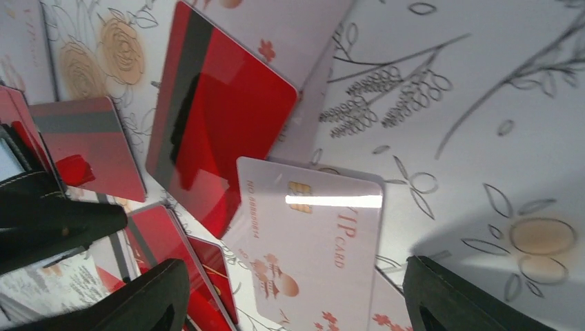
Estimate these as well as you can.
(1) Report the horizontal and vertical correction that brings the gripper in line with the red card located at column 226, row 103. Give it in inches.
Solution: 1 in to the left and 2 in up to line up with the red card located at column 226, row 103.
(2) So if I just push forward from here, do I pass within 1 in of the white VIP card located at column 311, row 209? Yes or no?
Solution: yes
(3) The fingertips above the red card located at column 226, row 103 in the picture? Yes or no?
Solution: No.
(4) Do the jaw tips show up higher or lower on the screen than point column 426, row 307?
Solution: The jaw tips are higher in the shot.
